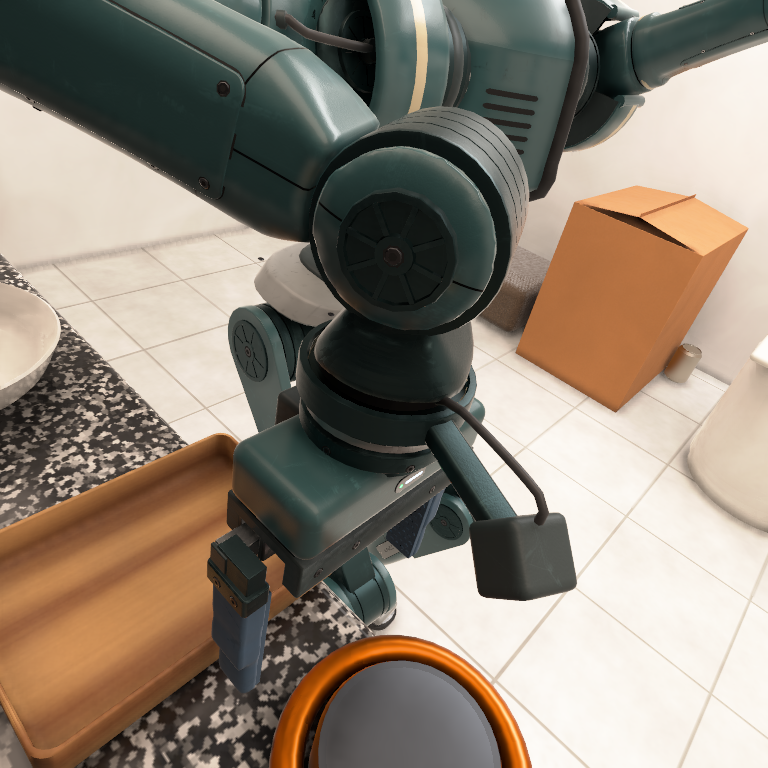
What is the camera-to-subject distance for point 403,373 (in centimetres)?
18.6

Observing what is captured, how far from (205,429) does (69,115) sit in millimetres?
1633

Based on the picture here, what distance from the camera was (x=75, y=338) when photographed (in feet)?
1.675

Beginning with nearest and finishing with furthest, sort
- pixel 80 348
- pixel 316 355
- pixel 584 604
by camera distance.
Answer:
1. pixel 316 355
2. pixel 80 348
3. pixel 584 604

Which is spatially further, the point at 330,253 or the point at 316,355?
the point at 316,355

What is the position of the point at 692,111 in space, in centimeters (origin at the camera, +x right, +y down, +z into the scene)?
(126.9, -112.1, 234.3)

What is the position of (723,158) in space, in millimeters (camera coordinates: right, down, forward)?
(1386, -920, 2325)

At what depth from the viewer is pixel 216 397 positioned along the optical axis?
6.119ft

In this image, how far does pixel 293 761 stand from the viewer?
0.257 meters

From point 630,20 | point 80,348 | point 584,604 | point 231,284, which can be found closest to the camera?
point 80,348

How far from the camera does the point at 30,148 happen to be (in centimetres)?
205.6

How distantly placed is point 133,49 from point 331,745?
282 mm

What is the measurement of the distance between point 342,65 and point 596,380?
6.720 ft

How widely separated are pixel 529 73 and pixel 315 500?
47.7cm

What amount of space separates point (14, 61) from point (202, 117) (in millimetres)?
66

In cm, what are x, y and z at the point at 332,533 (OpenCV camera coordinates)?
(-1.9, 5.4, 20.6)

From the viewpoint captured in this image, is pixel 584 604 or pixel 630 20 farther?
pixel 584 604

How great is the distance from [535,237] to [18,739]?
3.048m

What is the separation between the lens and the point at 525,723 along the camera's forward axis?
3.996ft

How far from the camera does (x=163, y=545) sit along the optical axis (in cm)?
35.8

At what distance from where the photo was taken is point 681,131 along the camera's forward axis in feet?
7.850

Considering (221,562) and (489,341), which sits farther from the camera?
(489,341)

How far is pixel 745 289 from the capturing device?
2.427 meters
